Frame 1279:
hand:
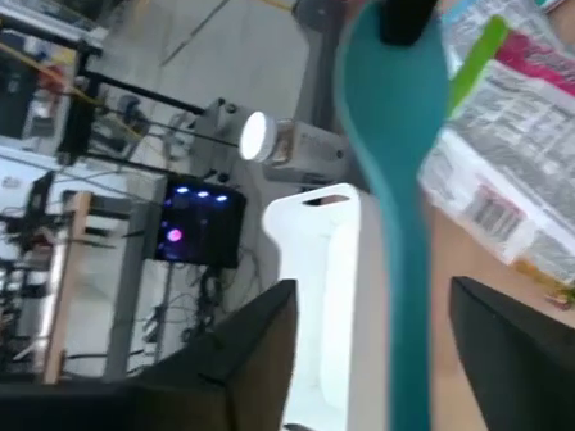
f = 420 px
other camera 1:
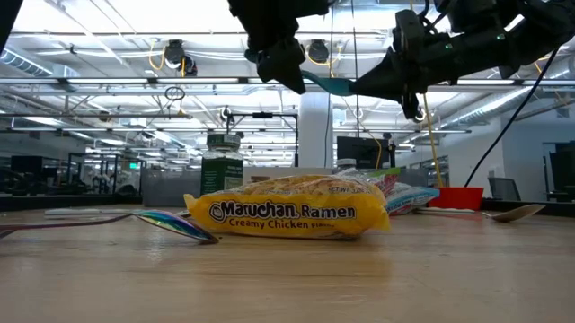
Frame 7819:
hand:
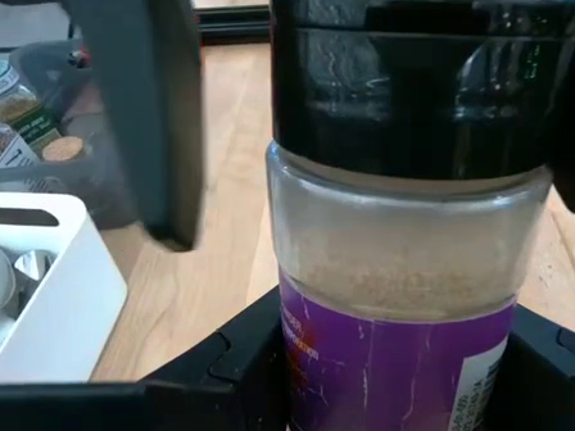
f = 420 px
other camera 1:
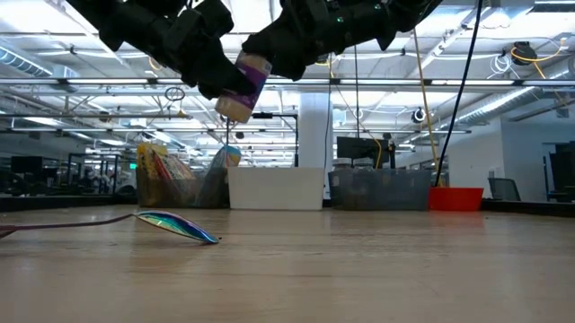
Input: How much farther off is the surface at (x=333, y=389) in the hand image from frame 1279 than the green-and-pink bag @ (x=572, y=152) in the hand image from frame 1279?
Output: about 19.1 centimetres
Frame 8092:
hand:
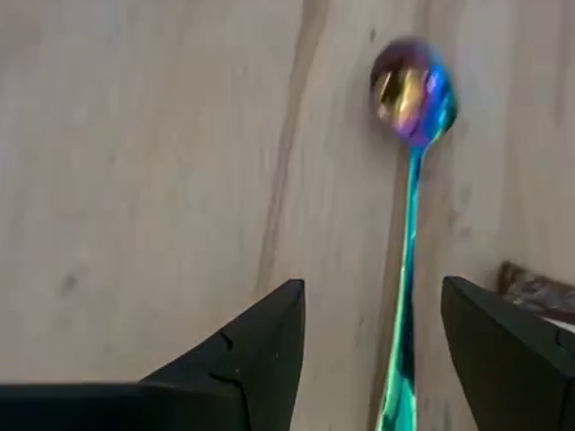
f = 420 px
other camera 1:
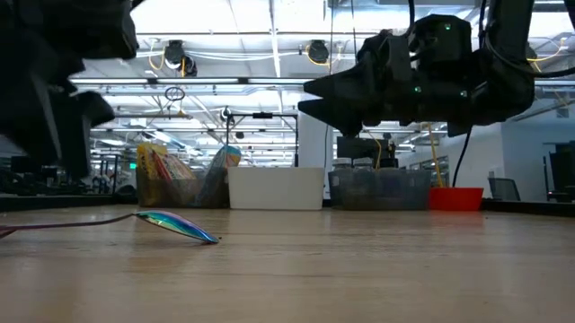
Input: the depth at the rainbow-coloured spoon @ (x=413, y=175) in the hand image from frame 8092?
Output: about 16.2 centimetres
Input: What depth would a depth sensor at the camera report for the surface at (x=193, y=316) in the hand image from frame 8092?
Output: about 15.0 centimetres
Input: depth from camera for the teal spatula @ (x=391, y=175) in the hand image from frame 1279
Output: about 10.2 centimetres
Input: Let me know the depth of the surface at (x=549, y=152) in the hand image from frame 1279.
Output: about 20.6 centimetres
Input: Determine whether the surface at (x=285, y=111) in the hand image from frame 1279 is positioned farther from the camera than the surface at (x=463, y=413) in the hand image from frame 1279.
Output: yes
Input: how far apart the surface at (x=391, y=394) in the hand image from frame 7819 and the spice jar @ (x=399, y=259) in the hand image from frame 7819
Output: about 2.4 centimetres
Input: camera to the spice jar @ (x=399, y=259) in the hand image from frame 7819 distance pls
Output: about 5.5 centimetres
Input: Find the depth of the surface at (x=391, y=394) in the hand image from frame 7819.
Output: about 6.3 centimetres
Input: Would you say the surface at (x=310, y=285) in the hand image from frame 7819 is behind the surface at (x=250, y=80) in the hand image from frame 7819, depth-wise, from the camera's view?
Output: no
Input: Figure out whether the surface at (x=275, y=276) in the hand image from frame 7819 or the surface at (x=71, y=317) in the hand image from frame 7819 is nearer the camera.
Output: the surface at (x=71, y=317) in the hand image from frame 7819
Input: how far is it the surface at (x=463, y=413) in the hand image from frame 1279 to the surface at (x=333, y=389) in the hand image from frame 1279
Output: about 14.1 centimetres
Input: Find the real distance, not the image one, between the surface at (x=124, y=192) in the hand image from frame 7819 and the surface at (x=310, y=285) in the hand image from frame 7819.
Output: about 31.6 centimetres
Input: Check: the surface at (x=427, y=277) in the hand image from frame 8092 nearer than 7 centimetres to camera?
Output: no
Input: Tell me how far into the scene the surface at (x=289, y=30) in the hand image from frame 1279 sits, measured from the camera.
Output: about 256.7 centimetres
